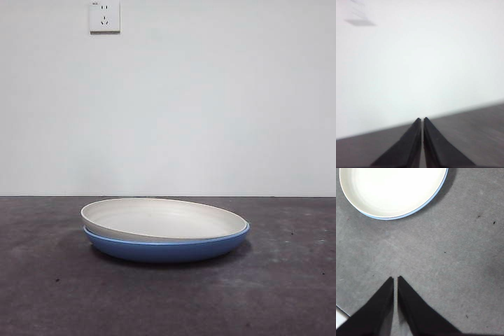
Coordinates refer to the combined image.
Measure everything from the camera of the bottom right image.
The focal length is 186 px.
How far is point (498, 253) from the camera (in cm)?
27.9
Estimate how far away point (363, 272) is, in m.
0.34
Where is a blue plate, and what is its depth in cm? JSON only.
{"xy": [435, 195], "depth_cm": 30.4}
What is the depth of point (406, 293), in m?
0.10
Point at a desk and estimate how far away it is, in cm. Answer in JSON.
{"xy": [474, 263], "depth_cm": 28.5}
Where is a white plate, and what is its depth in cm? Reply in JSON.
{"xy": [394, 175], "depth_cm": 36.1}
